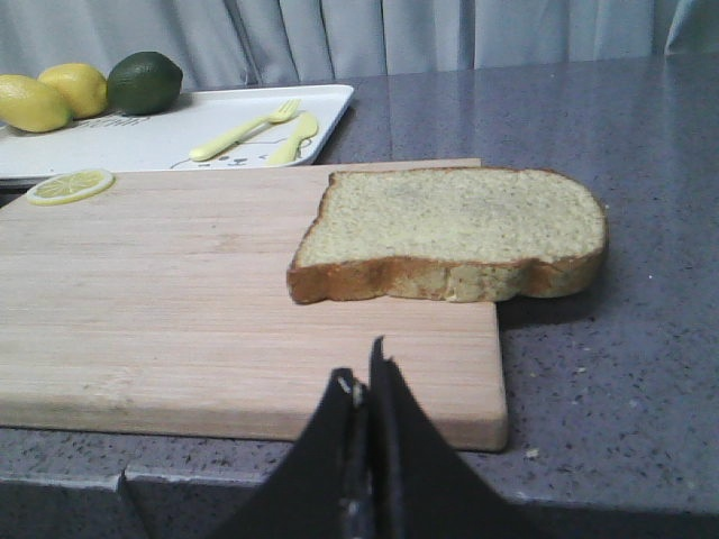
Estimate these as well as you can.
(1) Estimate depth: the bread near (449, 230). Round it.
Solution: 26 centimeters.
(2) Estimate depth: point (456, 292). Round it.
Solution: 24 centimeters.
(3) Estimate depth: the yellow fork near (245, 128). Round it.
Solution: 52 centimeters.
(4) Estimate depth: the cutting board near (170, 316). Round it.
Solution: 25 centimeters.
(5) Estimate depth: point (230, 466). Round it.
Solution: 19 centimeters.
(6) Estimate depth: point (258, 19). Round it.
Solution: 72 centimeters.
